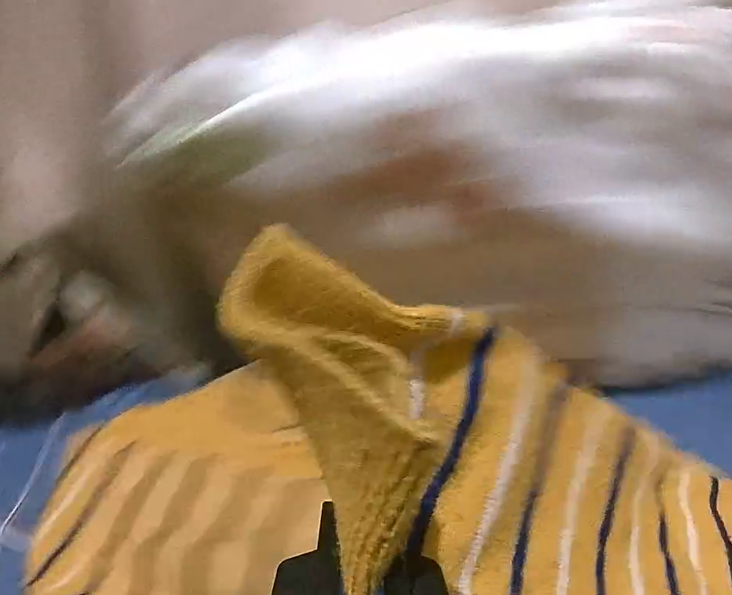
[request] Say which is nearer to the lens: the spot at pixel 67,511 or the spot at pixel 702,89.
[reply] It looks like the spot at pixel 702,89 is nearer.
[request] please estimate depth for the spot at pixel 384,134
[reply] Looks like 20.7 cm.
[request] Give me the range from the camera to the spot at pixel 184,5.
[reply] Approximately 23.0 cm.
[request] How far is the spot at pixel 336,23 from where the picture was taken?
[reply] Around 22.1 cm.
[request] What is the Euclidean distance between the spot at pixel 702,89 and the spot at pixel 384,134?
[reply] My estimate is 15.1 cm.
